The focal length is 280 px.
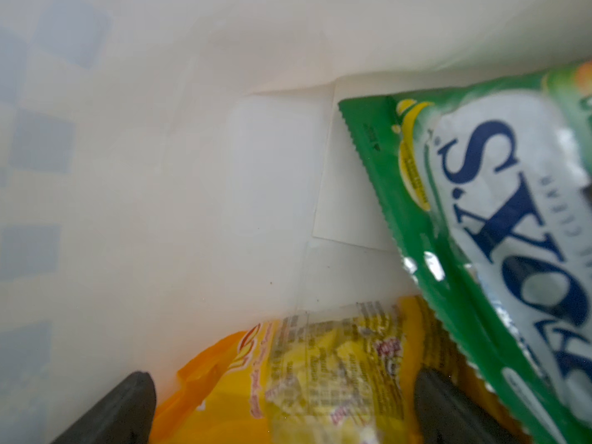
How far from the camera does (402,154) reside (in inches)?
3.58

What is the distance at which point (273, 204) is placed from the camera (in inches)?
4.89

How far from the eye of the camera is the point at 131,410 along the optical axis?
0.255 ft

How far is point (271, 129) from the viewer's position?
120 millimetres

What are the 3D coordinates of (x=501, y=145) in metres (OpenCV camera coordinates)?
(0.050, -0.018, 0.071)

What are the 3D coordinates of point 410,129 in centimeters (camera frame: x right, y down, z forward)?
(3.5, -2.7, 8.9)

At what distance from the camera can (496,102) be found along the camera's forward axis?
7.3cm

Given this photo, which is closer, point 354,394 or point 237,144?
point 354,394

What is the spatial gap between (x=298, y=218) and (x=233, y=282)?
0.044 m

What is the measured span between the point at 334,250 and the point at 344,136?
0.044 m

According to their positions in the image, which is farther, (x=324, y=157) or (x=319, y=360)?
(x=324, y=157)

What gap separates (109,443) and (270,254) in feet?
0.259

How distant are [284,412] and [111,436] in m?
0.045

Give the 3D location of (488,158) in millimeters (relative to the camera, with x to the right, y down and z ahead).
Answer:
(49, -15, 73)

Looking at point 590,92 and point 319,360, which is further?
point 319,360

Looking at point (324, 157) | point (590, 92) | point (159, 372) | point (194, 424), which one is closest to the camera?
point (590, 92)

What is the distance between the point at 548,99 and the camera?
67 millimetres

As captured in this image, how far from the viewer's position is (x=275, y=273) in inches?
5.00

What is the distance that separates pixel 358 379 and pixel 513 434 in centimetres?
3.8

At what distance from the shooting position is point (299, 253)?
12.4 cm

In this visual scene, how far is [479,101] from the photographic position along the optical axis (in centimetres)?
7.6

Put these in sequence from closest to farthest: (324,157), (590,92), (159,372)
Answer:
(590,92) < (324,157) < (159,372)

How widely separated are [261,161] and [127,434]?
99mm
